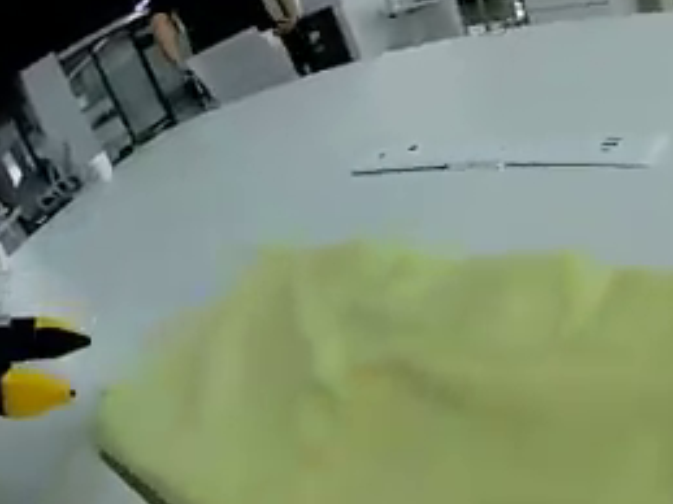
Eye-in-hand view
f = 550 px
estimated depth of point (209, 216) = 25.9 inches
camera proximity point (546, 6) vs point (393, 11) = Point (546, 6)
closer: point (53, 315) or point (624, 58) = Point (624, 58)
